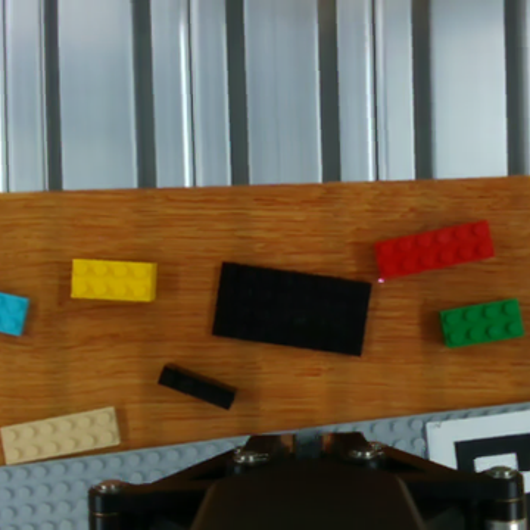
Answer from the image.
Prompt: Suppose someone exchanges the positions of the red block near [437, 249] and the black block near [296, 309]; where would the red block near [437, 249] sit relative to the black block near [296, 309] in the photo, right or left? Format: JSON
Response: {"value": "left"}

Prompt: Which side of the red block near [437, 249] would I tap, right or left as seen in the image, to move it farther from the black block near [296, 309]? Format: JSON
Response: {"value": "left"}

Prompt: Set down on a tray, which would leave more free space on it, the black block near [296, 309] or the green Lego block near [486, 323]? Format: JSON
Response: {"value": "the green Lego block"}

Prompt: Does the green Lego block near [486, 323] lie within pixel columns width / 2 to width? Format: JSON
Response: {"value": "yes"}

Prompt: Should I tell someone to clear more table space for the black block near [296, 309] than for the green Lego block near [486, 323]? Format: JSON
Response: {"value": "yes"}

